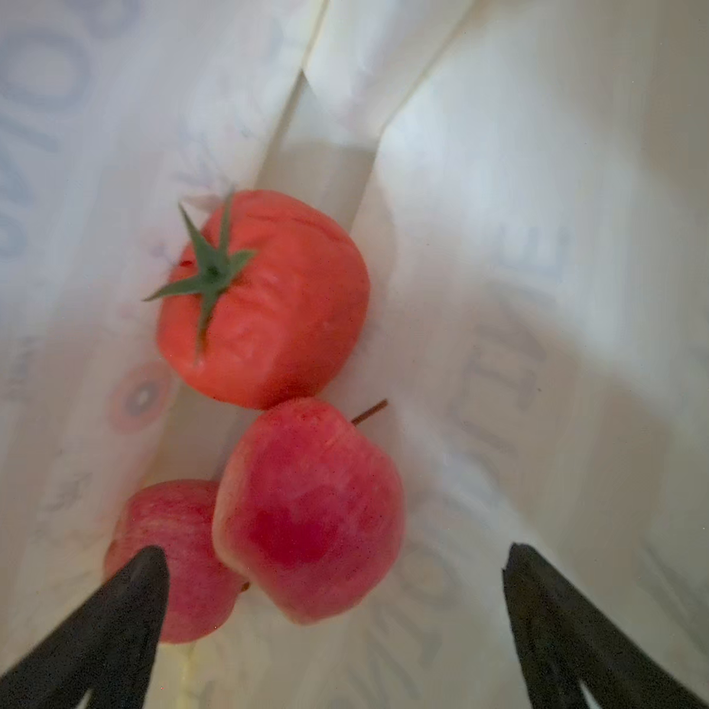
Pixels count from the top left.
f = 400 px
Q1. Up or down relative to the camera picture to get the arm pointing at the red fruit @ [205, 586]?
1. down 2. up
A1. 1.

Q2. What's the fingertip-to-target distance if the target is the red-orange tomato?
1. 2.7 inches 2. 4.8 inches
A2. 1.

Q3. Does the end effector need a leftward or rightward shift to align with the red fruit @ [205, 586]?
1. left 2. right
A3. 1.

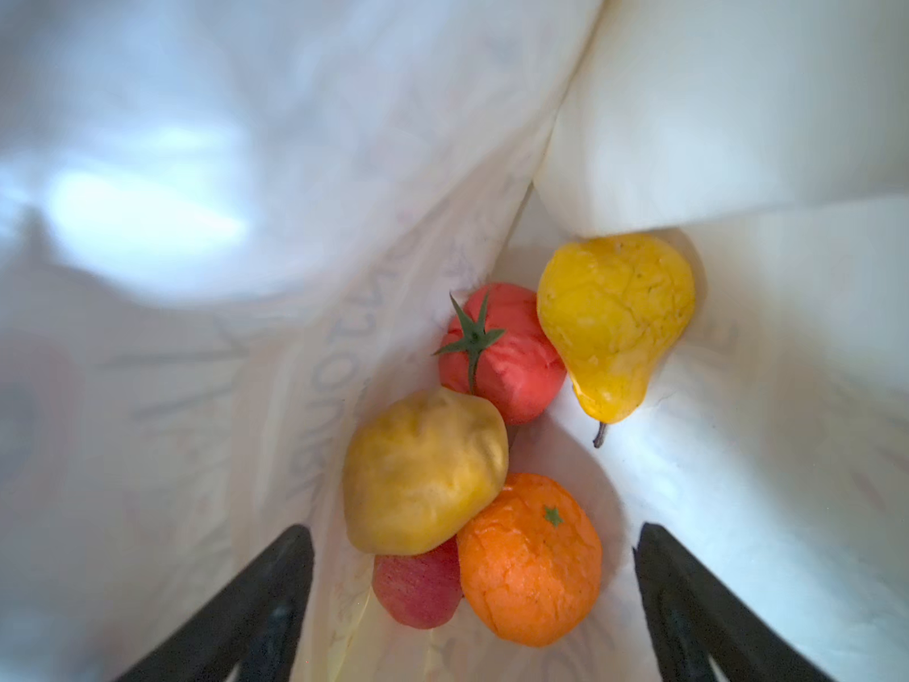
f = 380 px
Q4. What's the fingertip-to-target distance if the target is the dull yellow fruit @ [428, 458]?
1. 8.9 inches 2. 2.9 inches 3. 5.0 inches
A4. 2.

